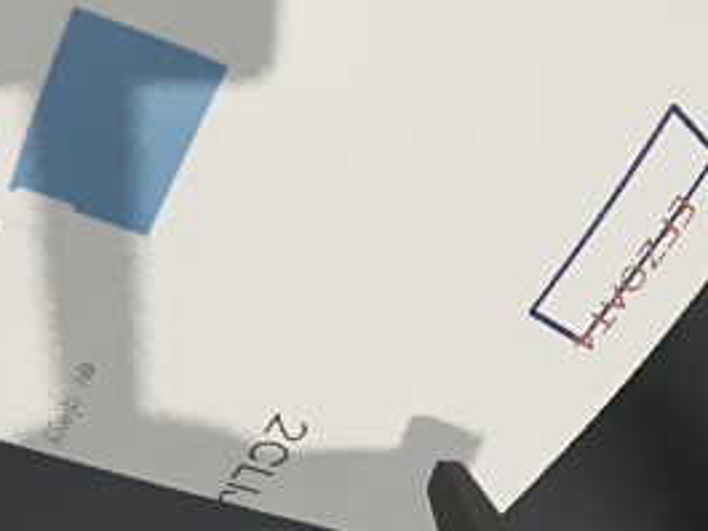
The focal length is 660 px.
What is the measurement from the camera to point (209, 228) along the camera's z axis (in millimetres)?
107

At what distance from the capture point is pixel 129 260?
0.106 meters

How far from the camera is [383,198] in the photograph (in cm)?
11.4

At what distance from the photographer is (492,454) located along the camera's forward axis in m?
0.155

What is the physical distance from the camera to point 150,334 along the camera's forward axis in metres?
0.114

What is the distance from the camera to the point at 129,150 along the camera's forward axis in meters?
0.097

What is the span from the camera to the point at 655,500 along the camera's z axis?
0.189m

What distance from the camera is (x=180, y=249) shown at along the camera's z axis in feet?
0.353
